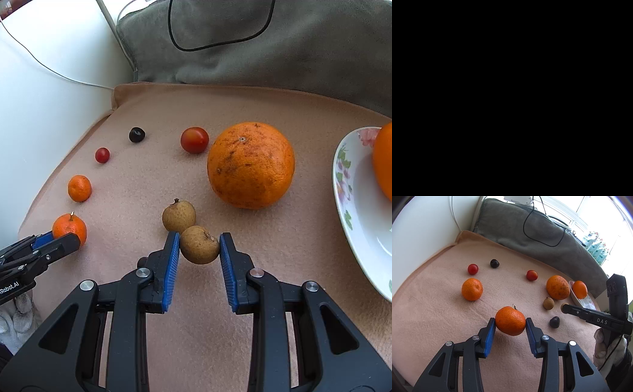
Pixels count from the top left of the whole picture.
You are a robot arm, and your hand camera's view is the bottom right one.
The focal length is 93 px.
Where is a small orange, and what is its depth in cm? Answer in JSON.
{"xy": [510, 320], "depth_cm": 9.9}
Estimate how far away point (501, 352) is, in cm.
11.2
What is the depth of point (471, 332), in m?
0.114
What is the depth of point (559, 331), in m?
0.171
